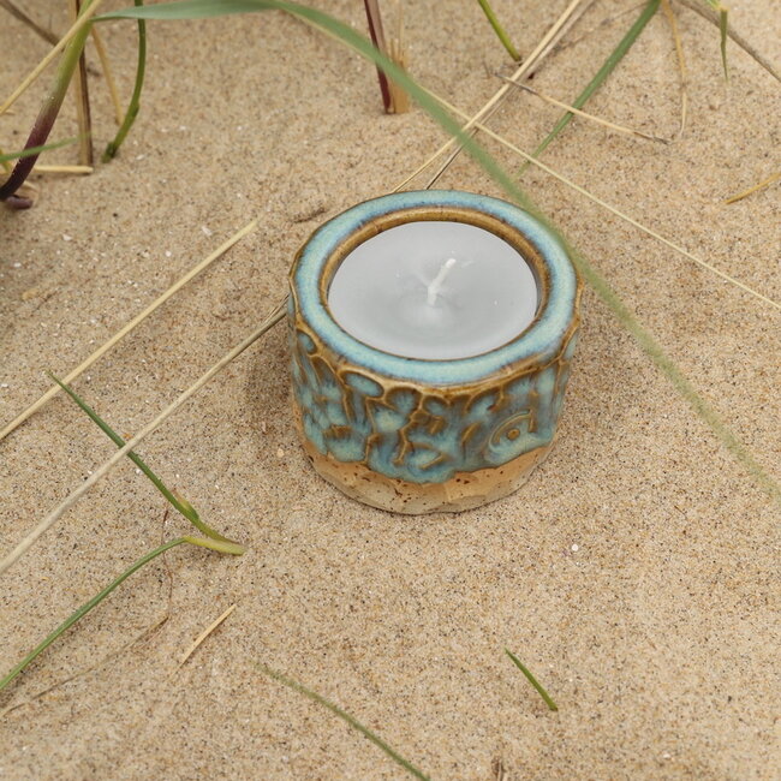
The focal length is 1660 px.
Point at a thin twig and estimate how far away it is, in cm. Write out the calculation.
Position in the image: (589, 115)
Edges: (496, 75), (667, 143)
Size in pixels = sqrt((667 - 496)**2 + (143 - 75)**2) = 184 px
Real size ~ 4.1 cm
Depth = focal length * real size / size in pixels = 1660 * 4.1 / 184 = 37.0 cm
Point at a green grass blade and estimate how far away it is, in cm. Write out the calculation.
Position in the image: (145, 467)
Edges: (49, 371), (239, 554)
Size in pixels = sqrt((239 - 49)**2 + (554 - 371)**2) = 264 px
Real size ~ 4.8 cm
Depth = focal length * real size / size in pixels = 1660 * 4.8 / 264 = 30.2 cm
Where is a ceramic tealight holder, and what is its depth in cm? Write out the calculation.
Position in the image: (435, 393)
Edges: (404, 511), (457, 191)
Size in pixels = sqrt((457 - 404)**2 + (511 - 191)**2) = 324 px
Real size ~ 6.0 cm
Depth = focal length * real size / size in pixels = 1660 * 6.0 / 324 = 30.7 cm
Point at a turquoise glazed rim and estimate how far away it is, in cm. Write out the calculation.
Position in the image: (440, 370)
Edges: (293, 274), (574, 300)
Size in pixels = sqrt((574 - 293)**2 + (300 - 274)**2) = 282 px
Real size ~ 5.2 cm
Depth = focal length * real size / size in pixels = 1660 * 5.2 / 282 = 30.6 cm
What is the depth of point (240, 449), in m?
0.34
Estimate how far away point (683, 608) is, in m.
0.31
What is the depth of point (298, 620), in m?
0.31
